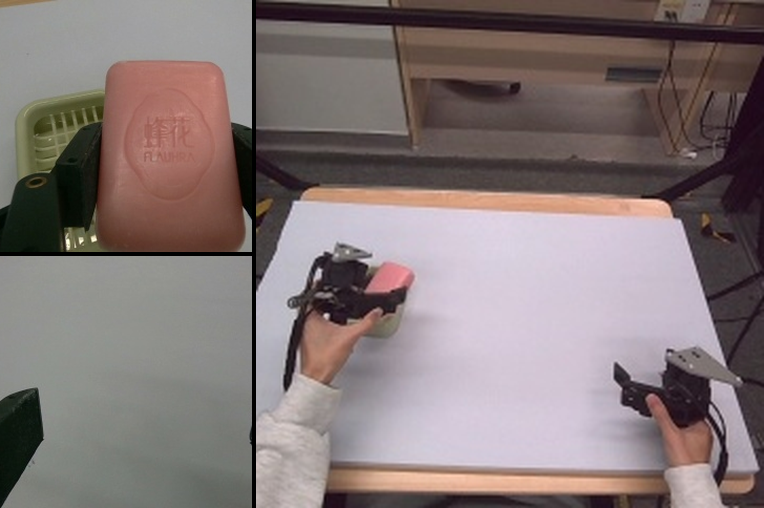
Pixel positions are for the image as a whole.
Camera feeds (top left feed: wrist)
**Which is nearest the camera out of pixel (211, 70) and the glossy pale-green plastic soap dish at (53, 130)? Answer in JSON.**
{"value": "pixel (211, 70)"}

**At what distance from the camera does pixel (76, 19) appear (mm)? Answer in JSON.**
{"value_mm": 286}

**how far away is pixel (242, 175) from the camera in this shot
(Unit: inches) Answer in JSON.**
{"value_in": 3.1}

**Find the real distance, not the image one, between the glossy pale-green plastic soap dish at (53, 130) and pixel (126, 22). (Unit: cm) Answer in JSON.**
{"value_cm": 17.7}

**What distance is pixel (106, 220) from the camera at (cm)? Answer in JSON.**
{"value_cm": 7.1}

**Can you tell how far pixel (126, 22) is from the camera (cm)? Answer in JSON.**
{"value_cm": 28.9}

